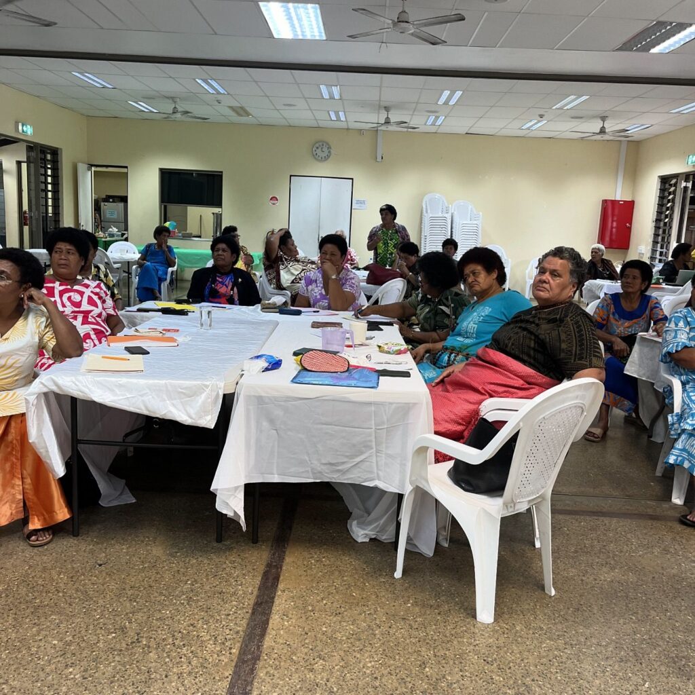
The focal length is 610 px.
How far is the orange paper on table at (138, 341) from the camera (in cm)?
260.0
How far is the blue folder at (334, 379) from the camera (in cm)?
218.8
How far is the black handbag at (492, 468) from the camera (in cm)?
195.8
